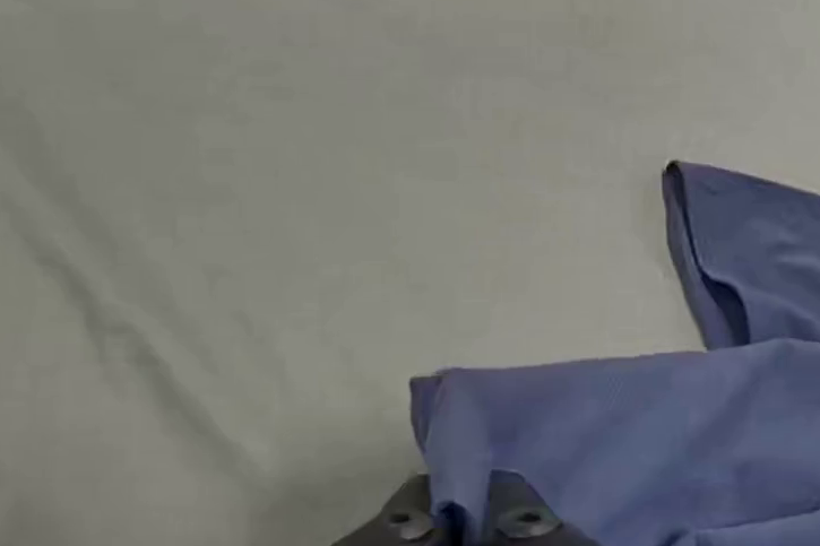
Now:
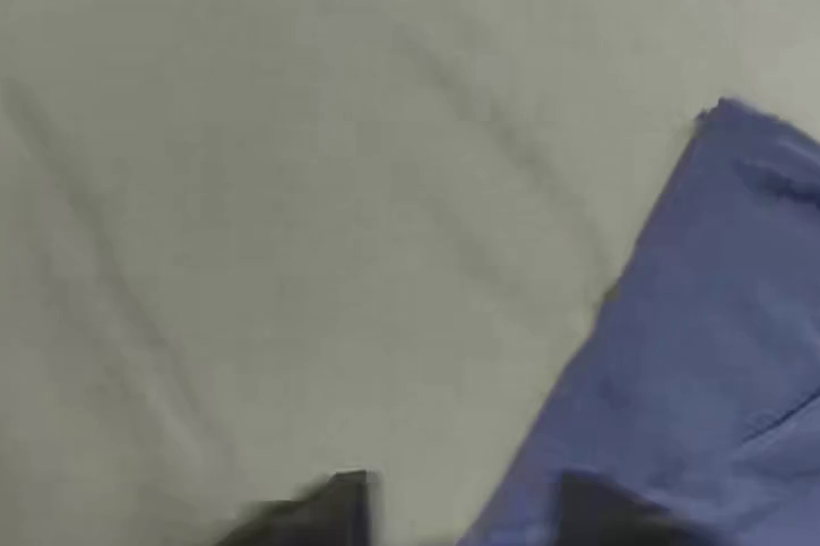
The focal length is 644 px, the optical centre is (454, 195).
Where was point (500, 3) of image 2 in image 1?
[218, 93]
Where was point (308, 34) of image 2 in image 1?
out of view
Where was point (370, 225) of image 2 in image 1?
out of view
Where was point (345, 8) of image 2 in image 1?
out of view
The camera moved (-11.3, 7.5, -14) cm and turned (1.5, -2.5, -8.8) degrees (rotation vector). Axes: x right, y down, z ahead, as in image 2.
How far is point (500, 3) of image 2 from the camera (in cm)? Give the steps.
Same point in image 1: (218, 93)
Lens distortion: too large to triangulate
Depth by eye ≈ 41.1 cm
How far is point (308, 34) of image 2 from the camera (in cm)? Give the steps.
Same point in image 1: out of view, so can't triangulate
Depth by eye ≈ 33.3 cm
